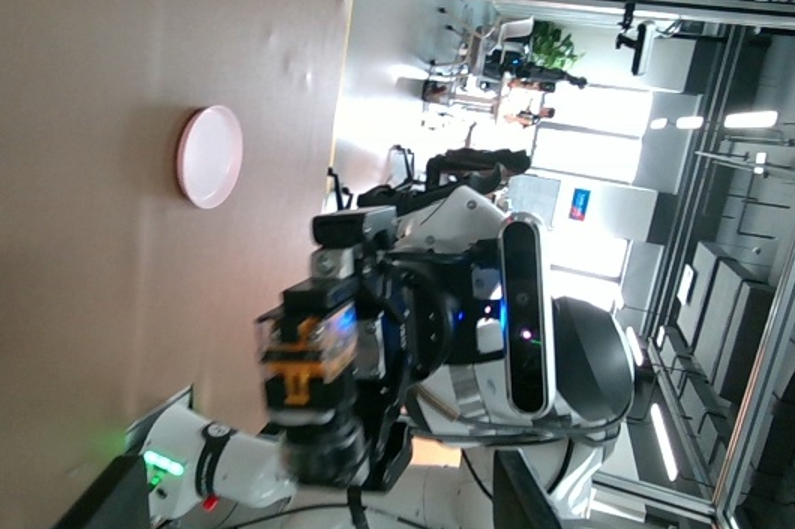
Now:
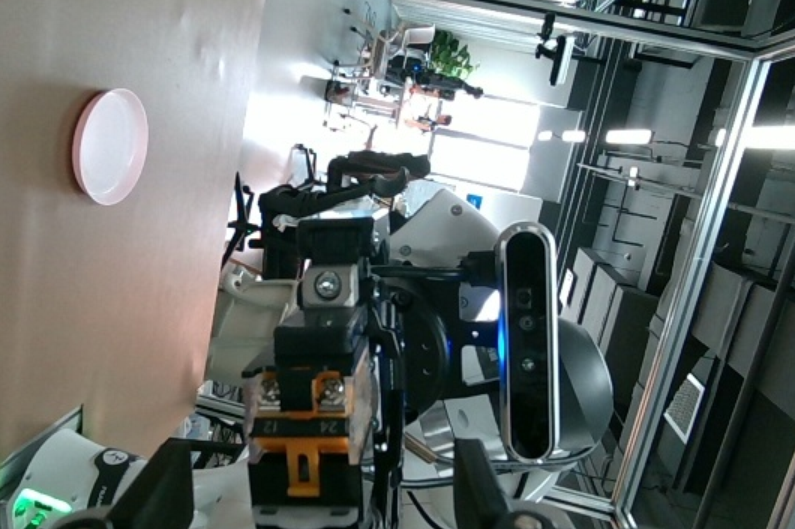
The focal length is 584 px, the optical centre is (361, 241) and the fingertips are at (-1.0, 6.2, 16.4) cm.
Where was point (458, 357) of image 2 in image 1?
[471, 329]
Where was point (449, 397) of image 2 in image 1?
[461, 363]
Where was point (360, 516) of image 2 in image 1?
[336, 417]
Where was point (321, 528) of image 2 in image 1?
[308, 423]
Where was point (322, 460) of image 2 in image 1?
[310, 379]
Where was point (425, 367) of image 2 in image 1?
[432, 334]
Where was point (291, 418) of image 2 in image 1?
[287, 351]
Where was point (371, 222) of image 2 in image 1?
[363, 217]
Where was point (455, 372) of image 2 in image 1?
[466, 337]
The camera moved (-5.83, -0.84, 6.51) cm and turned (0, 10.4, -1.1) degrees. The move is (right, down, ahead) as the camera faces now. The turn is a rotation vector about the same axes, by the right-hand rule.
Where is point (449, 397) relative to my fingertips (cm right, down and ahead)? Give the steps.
In image 1: (461, 363)
Lens distortion: small
Without the rotation = (461, 363) rotated by (0, -10.4, 1.1) degrees = (352, 362)
Parallax in x = 352 - 449 = -97 px
Pixels from centre = 352 - 361 = -9 px
Depth = (focal length · move right - pixels from centre · move ahead) / parallax = (584 · (-5.83) - (-9) · 6.51) / (-97) = (-3404.72 - (-58.59)) / (-97) = -3346.13 / (-97) = 34.5 cm
Right of the camera = (x - centre x) · depth / focal length = (449 - 361) · 34.5 / 584 = 5.2 cm
Down from the camera = (y - centre y) · depth / focal length = (397 - 241) · 34.5 / 584 = 9.2 cm
Offset = (right, down, depth) - fingertips = (5.2, 9.2, 34.5) - (-1.0, 6.2, 16.4) = (6.2, 3.0, 18.1) cm
Between the fingers? no
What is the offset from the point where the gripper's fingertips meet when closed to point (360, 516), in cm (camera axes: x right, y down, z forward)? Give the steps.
In image 1: (336, 417)
Lens distortion: small
Without the rotation = (336, 417) rotated by (0, -10.4, 1.1) degrees = (224, 420)
Parallax in x = 224 - 360 = -136 px
Pixels from centre = 224 - 361 = -137 px
Depth = (focal length · move right - pixels from centre · move ahead) / parallax = (584 · (-5.83) - (-137) · 6.51) / (-136) = (-3404.72 - (-891.87)) / (-136) = -2512.85 / (-136) = 18.5 cm
Right of the camera = (x - centre x) · depth / focal length = (360 - 361) · 18.5 / 584 = 0.0 cm
Down from the camera = (y - centre y) · depth / focal length = (516 - 241) · 18.5 / 584 = 8.7 cm
Offset = (right, down, depth) - fingertips = (0.0, 8.7, 18.5) - (-1.0, 6.2, 16.4) = (1.0, 2.5, 2.1) cm
Between the fingers? no
